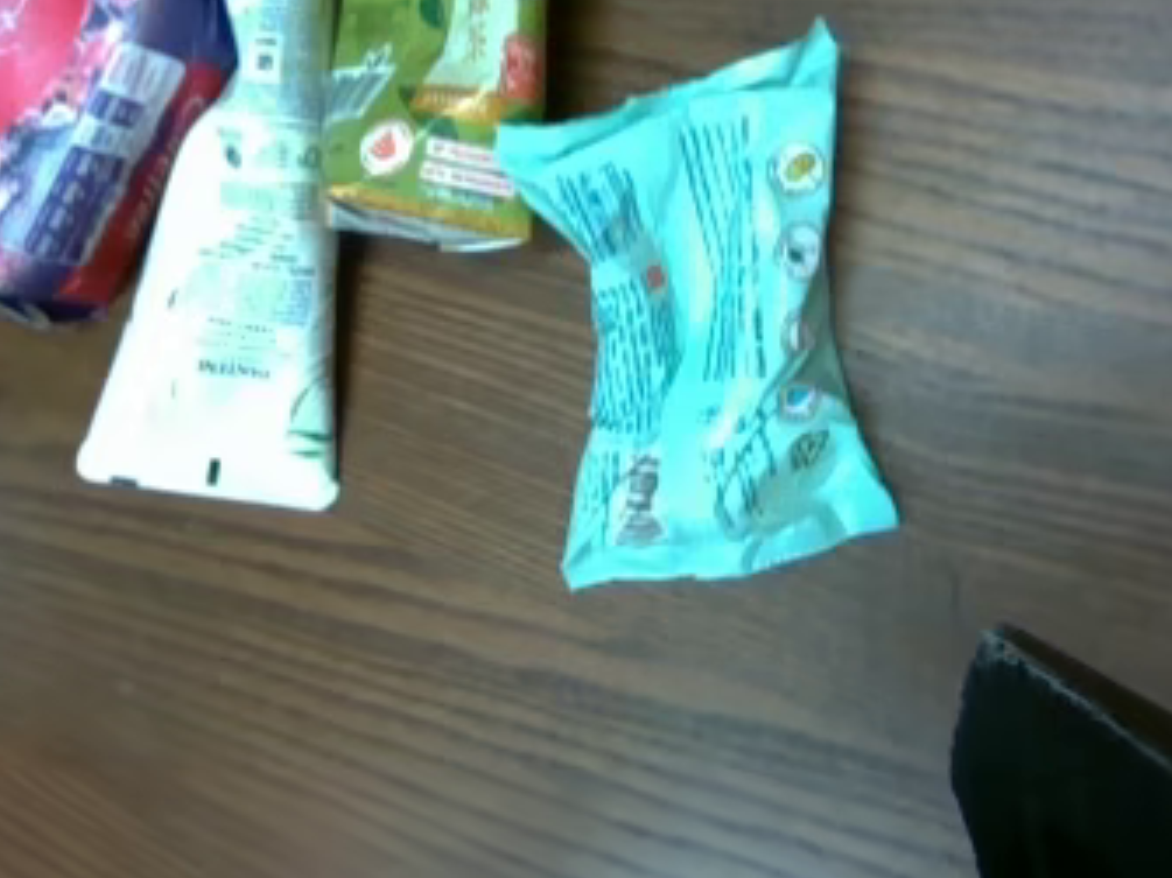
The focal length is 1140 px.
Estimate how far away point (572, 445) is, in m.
0.314
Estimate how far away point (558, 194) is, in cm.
26.9
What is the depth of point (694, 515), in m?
0.269
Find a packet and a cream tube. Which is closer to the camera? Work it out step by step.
Packet: pixel (680, 187), depth ~ 26.6 cm
Cream tube: pixel (215, 418), depth ~ 33.4 cm
Compare the depths: 26.6 < 33.4
Answer: packet
